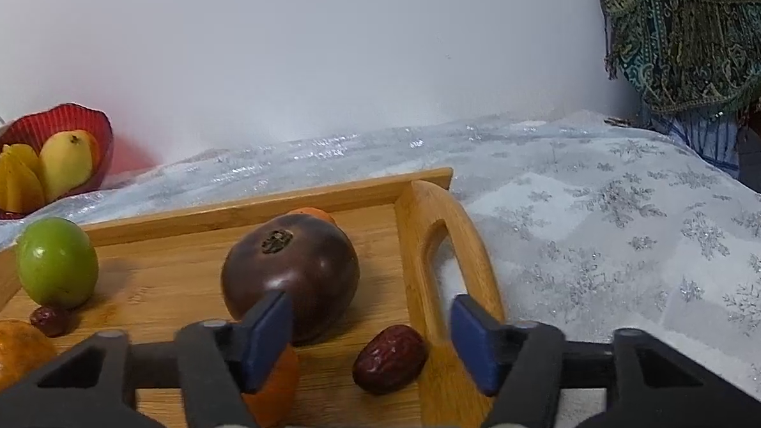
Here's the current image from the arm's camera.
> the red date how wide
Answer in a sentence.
It measures about 3.1 cm.
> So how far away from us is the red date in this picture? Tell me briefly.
Around 17.6 cm.
